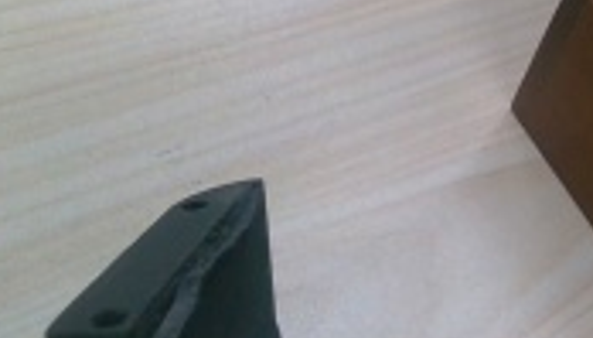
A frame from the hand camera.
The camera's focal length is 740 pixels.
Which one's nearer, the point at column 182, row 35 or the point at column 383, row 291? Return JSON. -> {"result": "point at column 383, row 291"}
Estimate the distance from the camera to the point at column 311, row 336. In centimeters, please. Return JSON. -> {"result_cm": 16.9}
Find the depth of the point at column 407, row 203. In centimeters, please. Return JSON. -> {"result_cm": 18.8}
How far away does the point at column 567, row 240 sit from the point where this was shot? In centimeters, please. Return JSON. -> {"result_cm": 18.4}
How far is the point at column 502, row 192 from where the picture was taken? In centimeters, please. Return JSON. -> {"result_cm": 19.1}
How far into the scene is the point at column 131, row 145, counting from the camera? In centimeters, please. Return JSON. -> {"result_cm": 19.3}
